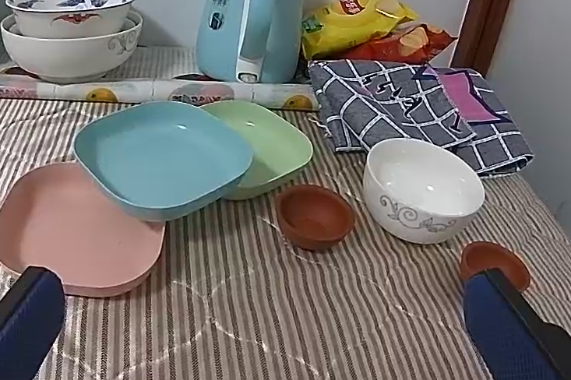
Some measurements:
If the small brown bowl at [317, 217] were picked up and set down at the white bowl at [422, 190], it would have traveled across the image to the right.
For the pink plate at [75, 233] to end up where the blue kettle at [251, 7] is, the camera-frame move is 5.6 inches right, 8.9 inches up and 6.0 inches forward.
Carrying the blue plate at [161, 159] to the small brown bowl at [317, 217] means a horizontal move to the right in the frame.
